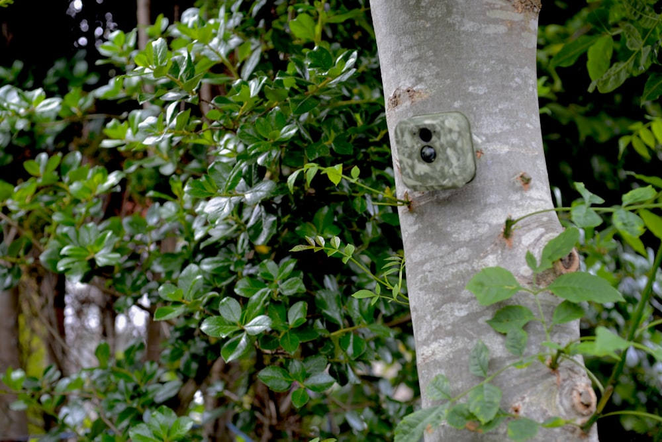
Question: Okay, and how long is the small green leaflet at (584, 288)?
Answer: close to 2.5 inches

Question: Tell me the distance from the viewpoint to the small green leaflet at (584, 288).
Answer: About 28.9 inches.

